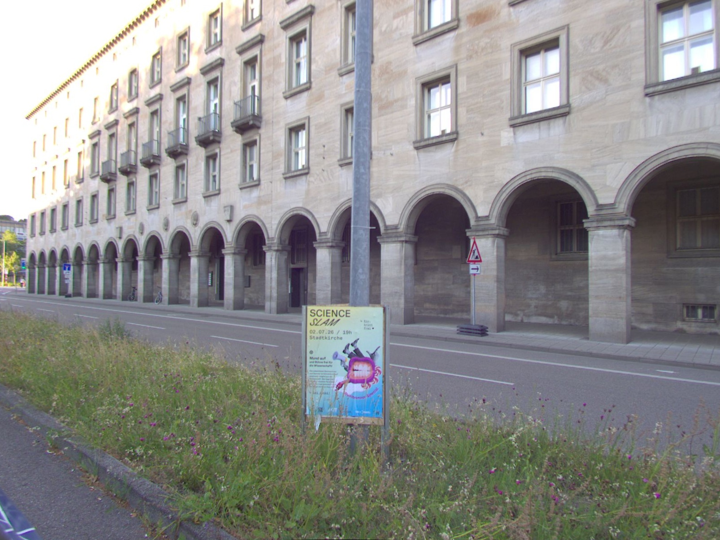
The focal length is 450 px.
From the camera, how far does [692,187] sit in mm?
14318

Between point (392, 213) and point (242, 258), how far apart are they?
10.7m

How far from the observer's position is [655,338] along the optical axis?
526 inches

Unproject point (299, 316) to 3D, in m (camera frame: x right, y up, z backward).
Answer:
(-2.94, -2.14, -21.34)

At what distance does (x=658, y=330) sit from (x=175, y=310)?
22.9 m

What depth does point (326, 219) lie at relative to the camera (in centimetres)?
1954

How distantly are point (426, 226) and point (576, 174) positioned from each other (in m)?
7.90

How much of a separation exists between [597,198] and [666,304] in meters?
4.70

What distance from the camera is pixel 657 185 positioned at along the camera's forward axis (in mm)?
14816

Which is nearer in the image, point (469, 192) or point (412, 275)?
point (469, 192)

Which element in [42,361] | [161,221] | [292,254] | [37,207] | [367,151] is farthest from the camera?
[37,207]

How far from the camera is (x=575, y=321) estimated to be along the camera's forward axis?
53.5 feet

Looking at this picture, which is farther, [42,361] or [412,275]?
[412,275]

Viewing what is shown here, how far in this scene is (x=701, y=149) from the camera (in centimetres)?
1130

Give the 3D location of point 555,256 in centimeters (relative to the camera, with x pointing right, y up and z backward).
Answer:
(716, 49, -1677)

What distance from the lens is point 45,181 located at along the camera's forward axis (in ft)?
155

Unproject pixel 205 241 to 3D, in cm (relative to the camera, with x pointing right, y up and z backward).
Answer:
(-922, 165, -2653)

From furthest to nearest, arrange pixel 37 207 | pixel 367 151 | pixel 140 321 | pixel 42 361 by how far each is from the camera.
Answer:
pixel 37 207
pixel 140 321
pixel 42 361
pixel 367 151

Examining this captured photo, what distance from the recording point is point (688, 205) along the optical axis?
47.8ft

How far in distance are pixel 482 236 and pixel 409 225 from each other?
3.17 metres

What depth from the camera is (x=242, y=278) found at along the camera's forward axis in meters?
24.4

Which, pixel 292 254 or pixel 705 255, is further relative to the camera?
pixel 292 254

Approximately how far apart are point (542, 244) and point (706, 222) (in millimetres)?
4844
